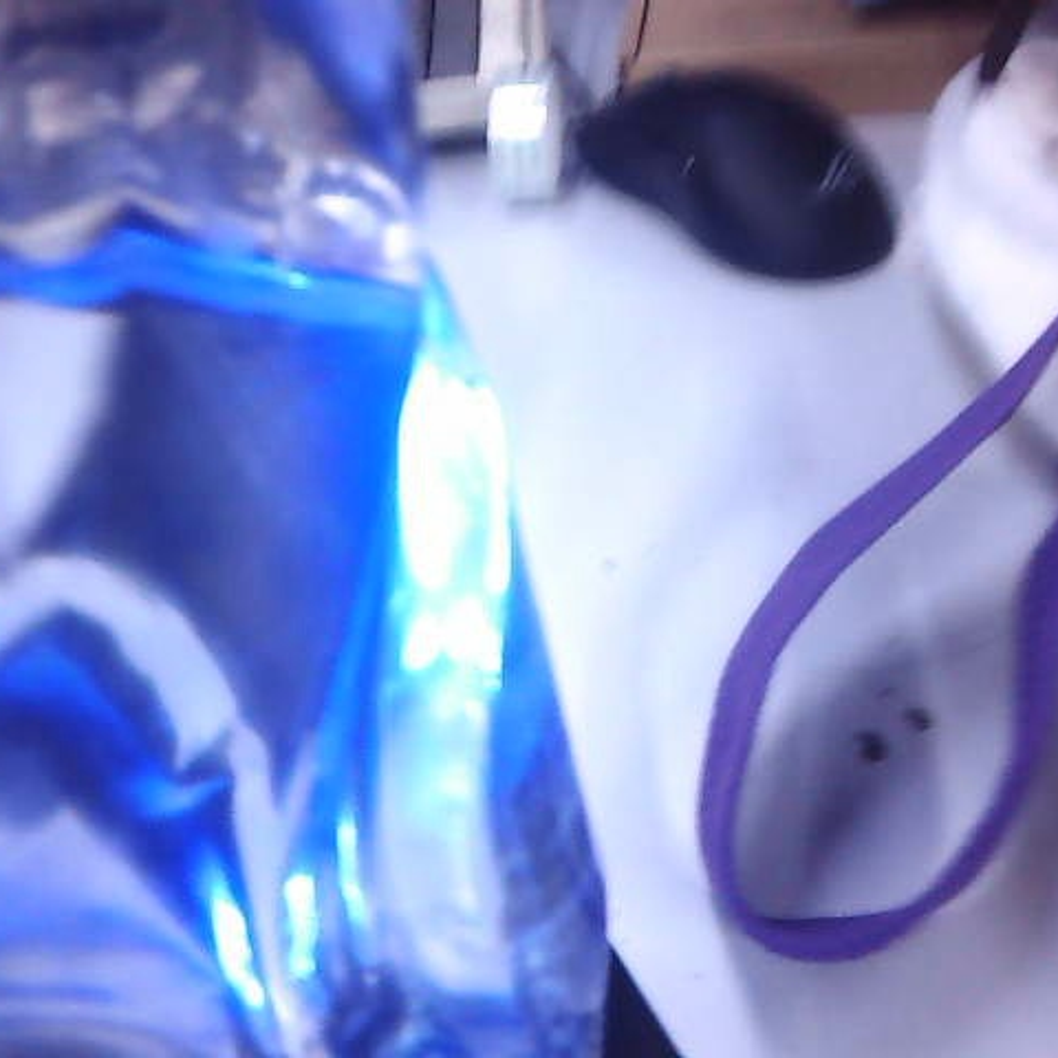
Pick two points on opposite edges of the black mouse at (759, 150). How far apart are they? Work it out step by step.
True size: about 5.5 cm
Edge pixels: (700, 241), (799, 92)
Size in the image = sqrt((799 - 700)^2 + (241 - 92)^2) = 179 px
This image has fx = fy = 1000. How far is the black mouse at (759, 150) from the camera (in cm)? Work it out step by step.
Depth = focal length * true size / size in the image = 1000 * 5.5 / 179 = 30.7 cm
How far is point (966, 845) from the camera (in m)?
0.174
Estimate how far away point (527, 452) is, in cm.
27.4
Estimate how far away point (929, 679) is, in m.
0.203
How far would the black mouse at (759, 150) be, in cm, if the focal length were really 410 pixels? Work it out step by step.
Depth = focal length * true size / size in the image = 410 * 5.5 / 179 = 12.6 cm
